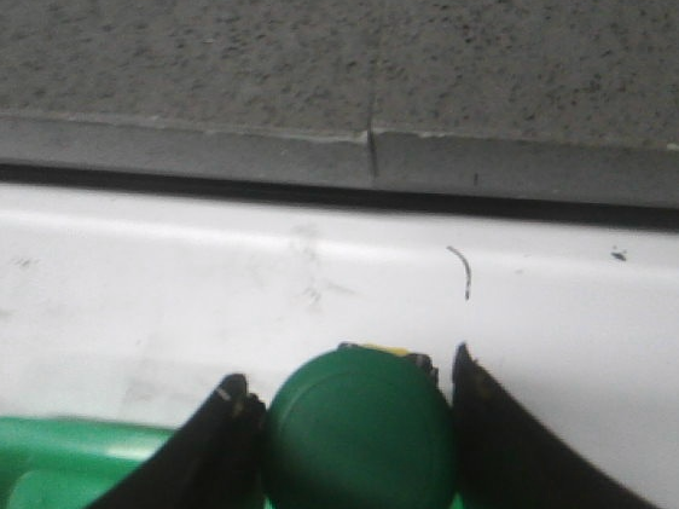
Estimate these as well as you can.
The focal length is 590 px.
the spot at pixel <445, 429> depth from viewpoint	8.8cm
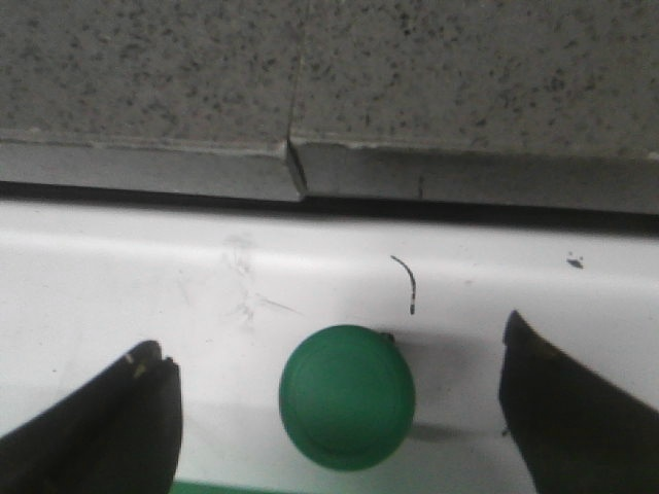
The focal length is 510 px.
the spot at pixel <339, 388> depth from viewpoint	14.2cm
